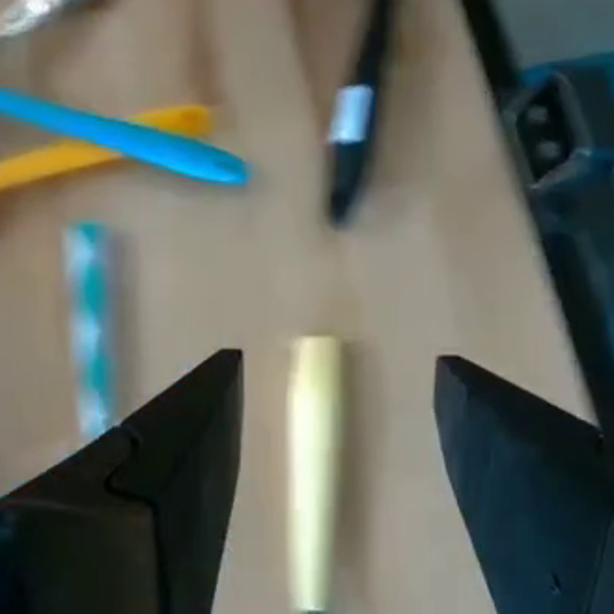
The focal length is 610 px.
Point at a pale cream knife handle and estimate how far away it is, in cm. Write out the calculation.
Position in the image: (318, 392)
Endpoints: (290, 474), (336, 474)
Size in the image = 336 − 290 = 46 px
Actual size ≈ 1.9 cm
Depth = focal length × actual size ÷ size in the image = 610 × 1.9 ÷ 46 = 25.2 cm
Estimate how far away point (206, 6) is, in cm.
31.7
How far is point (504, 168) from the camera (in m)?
0.309
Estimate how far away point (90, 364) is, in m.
0.257
